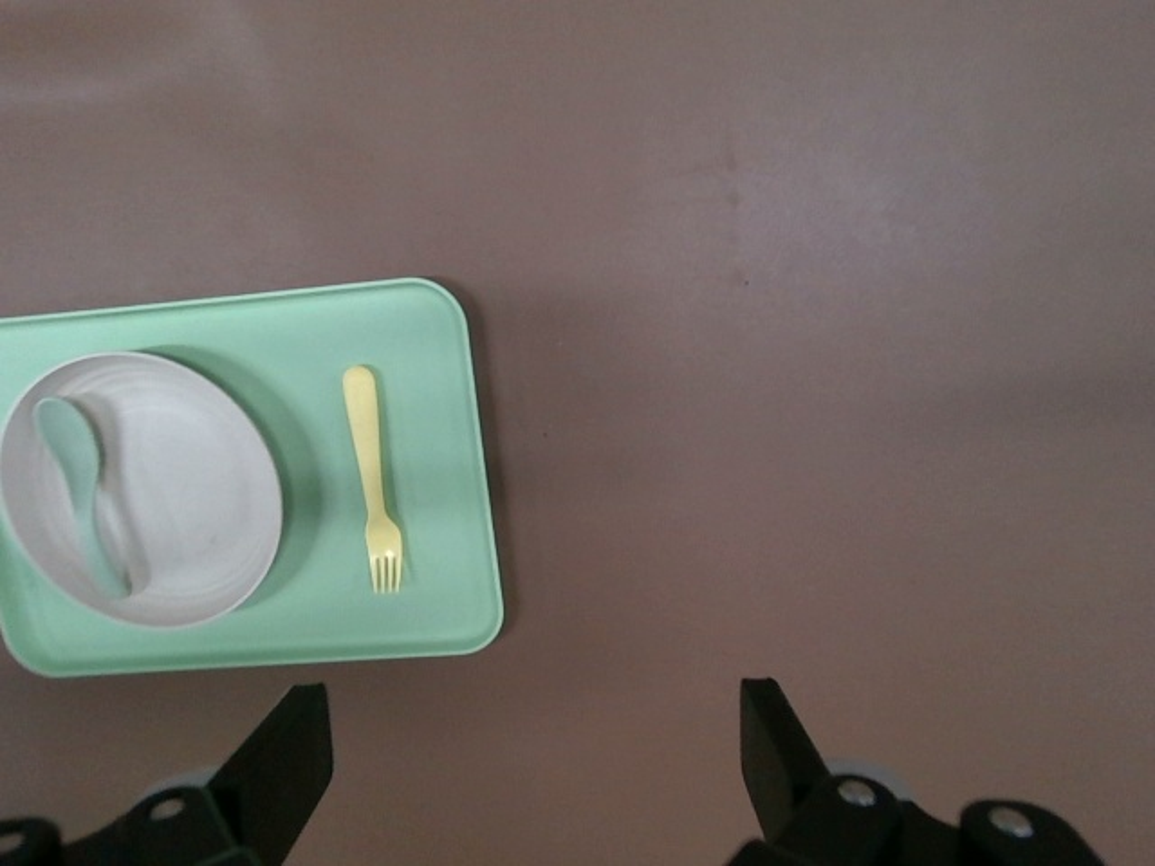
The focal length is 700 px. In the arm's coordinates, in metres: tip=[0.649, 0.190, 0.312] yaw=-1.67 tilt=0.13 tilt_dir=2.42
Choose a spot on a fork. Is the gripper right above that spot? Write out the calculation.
Fork: at (383, 536)
Spot straight below the gripper: (597, 421)
Offset right in the picture ~ -0.150 m
Offset up in the picture ~ -0.082 m
Picture right, in the arm's axes = (cos(yaw), sin(yaw)) = (cos(-1.67), sin(-1.67)) = (-0.099, -0.995)
Picture up, in the arm's axes = (-sin(yaw), cos(yaw)) = (0.995, -0.099)
Move = offset right * picture right + offset up * picture up = -0.150 * (-0.099, -0.995) + (-0.082) * (0.995, -0.099) = (-0.067, 0.157) m
New position = tip + move = (0.649, 0.190) + (-0.067, 0.157) = (0.582, 0.347) m
Length of the move = sqrt((-0.067)**2 + 0.157**2) = 0.171 m
Lined up (within 0.02 m)? 0.171 >= 0.02, so no
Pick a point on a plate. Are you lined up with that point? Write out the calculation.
Plate: at (190, 486)
Spot straight below the gripper: (597, 421)
Offset right in the picture ~ -0.286 m
Offset up in the picture ~ -0.046 m
Picture right, in the arm's axes = (cos(yaw), sin(yaw)) = (cos(-1.67), sin(-1.67)) = (-0.099, -0.995)
Picture up, in the arm's axes = (-sin(yaw), cos(yaw)) = (0.995, -0.099)
Move = offset right * picture right + offset up * picture up = -0.286 * (-0.099, -0.995) + (-0.046) * (0.995, -0.099) = (-0.017, 0.289) m
New position = tip + move = (0.649, 0.190) + (-0.017, 0.289) = (0.632, 0.479) m
Length of the move = sqrt((-0.017)**2 + 0.289**2) = 0.289 m
Lined up (within 0.02 m)? 0.289 >= 0.02, so no
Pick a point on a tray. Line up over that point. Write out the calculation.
Tray: at (278, 350)
Spot straight below the gripper: (597, 421)
Offset right in the picture ~ -0.212 m
Offset up in the picture ~ 0.048 m
Picture right, in the arm's axes = (cos(yaw), sin(yaw)) = (cos(-1.67), sin(-1.67)) = (-0.099, -0.995)
Picture up, in the arm's axes = (-sin(yaw), cos(yaw)) = (0.995, -0.099)
Move = offset right * picture right + offset up * picture up = -0.212 * (-0.099, -0.995) + 0.048 * (0.995, -0.099) = (0.069, 0.206) m
New position = tip + move = (0.649, 0.190) + (0.069, 0.206) = (0.718, 0.396) m
Length of the move = sqrt(0.069**2 + 0.206**2) = 0.217 m
Lined up before moving (within 0.02 m)? 0.217 >= 0.02, so no
